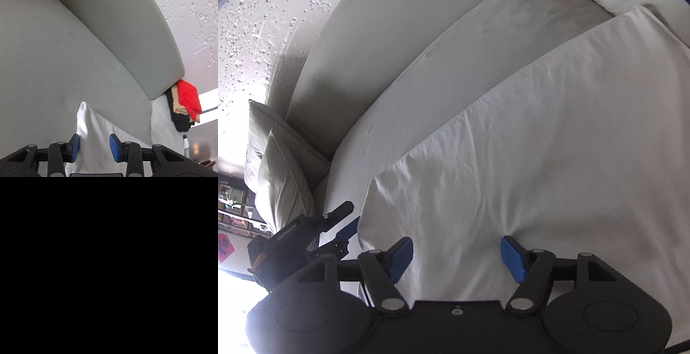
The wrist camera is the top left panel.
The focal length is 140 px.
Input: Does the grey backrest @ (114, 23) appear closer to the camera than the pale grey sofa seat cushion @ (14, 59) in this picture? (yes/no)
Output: no
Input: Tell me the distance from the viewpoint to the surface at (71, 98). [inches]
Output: approximately 8.3 in
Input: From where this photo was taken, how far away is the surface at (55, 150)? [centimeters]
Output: approximately 8.1 cm
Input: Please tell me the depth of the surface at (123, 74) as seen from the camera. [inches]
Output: approximately 18.0 in
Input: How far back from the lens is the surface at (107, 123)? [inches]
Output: approximately 10.0 in
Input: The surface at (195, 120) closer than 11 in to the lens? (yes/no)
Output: no
